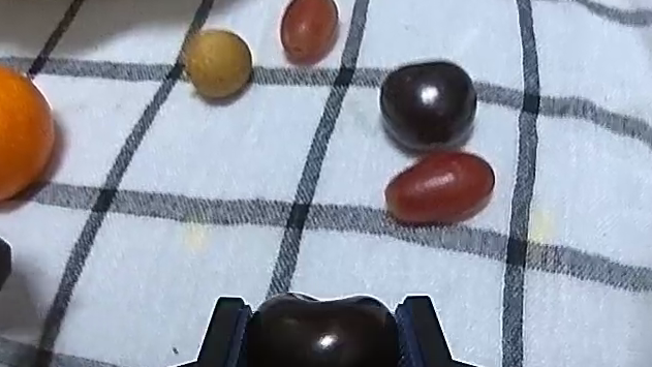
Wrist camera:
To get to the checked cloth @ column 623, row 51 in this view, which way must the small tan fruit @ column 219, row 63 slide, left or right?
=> right
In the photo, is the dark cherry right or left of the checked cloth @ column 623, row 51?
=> left
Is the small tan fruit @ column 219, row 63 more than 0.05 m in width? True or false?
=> False
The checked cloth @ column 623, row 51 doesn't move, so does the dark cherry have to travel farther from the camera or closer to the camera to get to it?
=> farther
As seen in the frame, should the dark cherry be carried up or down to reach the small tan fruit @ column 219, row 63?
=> up
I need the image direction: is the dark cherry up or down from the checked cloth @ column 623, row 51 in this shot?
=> down
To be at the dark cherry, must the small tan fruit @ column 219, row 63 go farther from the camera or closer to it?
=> closer
